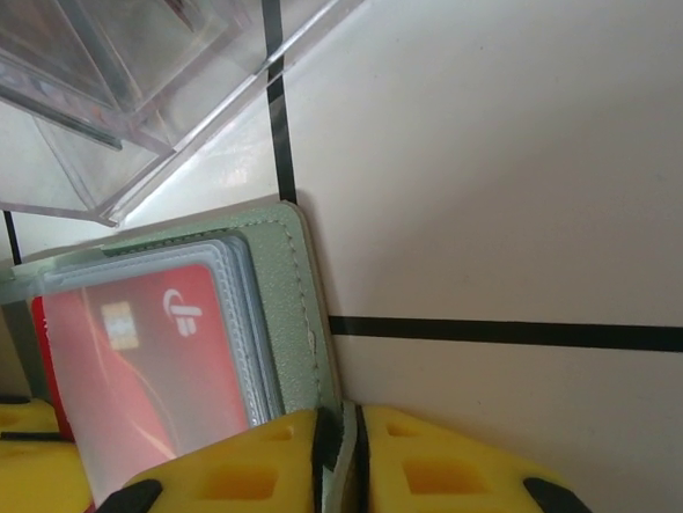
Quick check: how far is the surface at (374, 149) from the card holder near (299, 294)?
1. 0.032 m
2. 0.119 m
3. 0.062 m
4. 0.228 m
1. 0.032 m
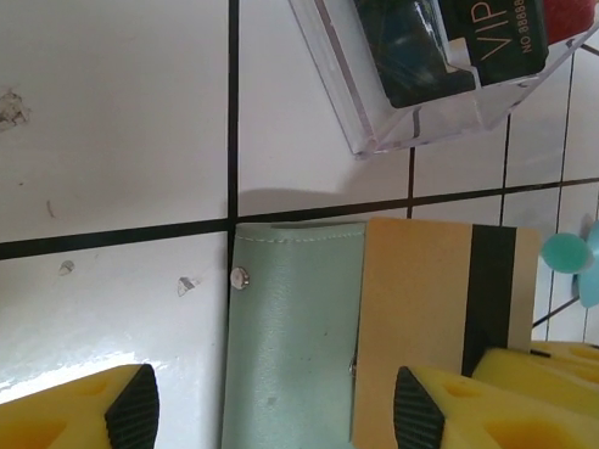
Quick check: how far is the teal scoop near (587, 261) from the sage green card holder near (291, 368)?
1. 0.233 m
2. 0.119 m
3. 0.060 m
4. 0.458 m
1. 0.233 m
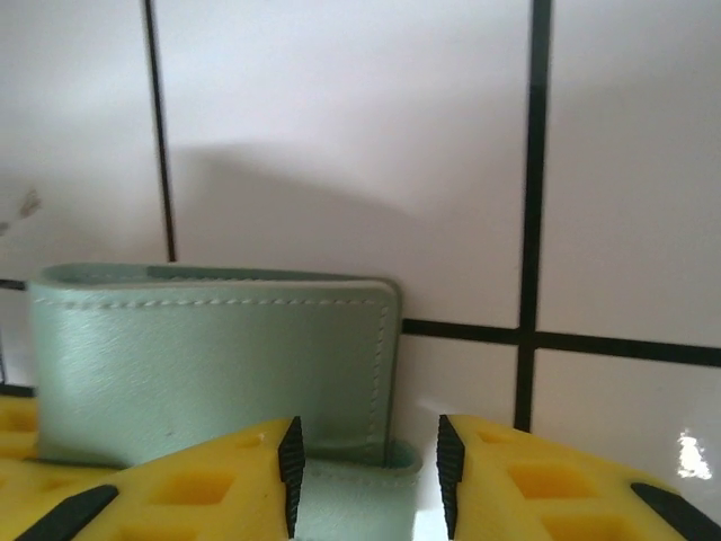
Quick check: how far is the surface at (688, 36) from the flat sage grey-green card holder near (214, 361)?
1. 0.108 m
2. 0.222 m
1. 0.108 m
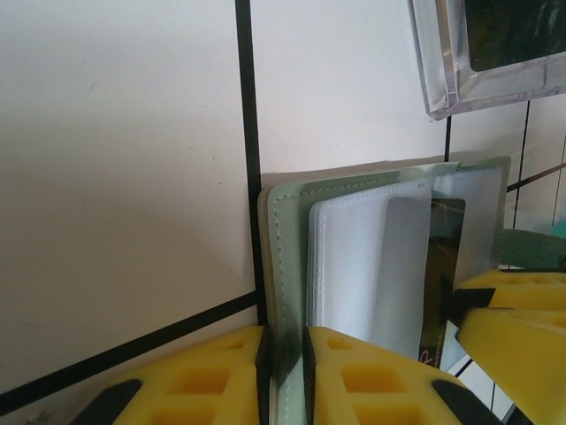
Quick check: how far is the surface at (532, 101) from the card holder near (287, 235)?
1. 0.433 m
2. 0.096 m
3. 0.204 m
3. 0.204 m
